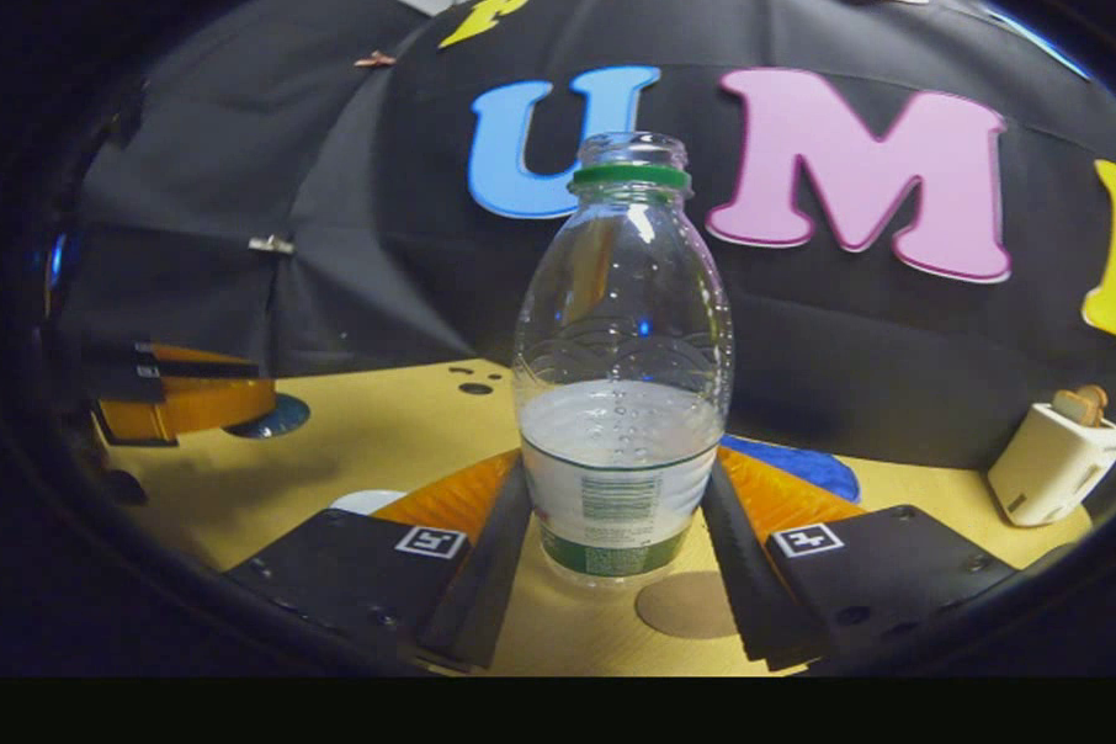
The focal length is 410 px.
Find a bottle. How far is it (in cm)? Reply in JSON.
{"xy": [627, 323], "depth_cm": 9.5}
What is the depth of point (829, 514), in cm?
8.7
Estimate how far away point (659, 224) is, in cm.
10.0
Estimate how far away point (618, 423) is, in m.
0.098
